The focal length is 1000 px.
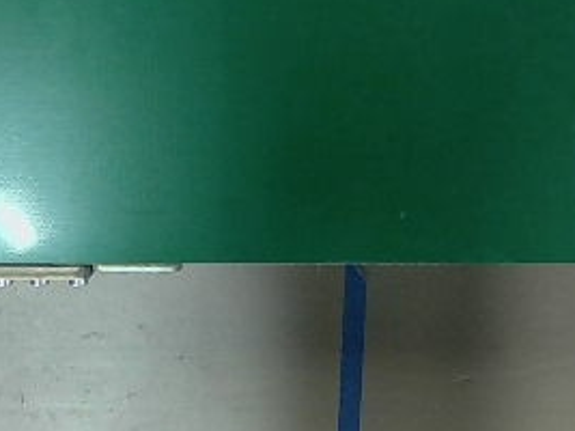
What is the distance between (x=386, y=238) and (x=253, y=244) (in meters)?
0.050

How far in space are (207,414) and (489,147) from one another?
7.17 inches

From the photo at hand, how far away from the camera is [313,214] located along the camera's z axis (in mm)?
374

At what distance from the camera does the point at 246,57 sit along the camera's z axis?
36.4 cm

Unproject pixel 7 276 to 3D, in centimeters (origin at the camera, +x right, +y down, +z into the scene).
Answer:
(-10.6, 2.3, 37.1)

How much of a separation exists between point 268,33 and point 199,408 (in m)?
0.184

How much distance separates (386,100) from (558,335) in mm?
159

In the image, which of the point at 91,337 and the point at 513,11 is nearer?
the point at 513,11

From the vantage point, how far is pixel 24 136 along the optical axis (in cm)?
36.4

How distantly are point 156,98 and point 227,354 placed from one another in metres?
0.140

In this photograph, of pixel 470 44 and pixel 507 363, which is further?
pixel 507 363

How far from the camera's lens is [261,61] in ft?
1.196

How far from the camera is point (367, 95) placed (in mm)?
368

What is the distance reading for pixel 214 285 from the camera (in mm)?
448

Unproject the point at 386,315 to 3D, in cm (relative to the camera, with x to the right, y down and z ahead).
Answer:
(4.5, 4.6, 45.4)

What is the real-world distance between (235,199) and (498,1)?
11.9 centimetres

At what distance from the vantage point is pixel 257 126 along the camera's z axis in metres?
0.368

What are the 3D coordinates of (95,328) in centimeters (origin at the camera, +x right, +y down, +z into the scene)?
(-8.7, 5.1, 44.8)

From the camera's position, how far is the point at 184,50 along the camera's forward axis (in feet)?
1.189

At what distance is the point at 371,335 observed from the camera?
0.455 metres

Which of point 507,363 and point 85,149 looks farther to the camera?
point 507,363
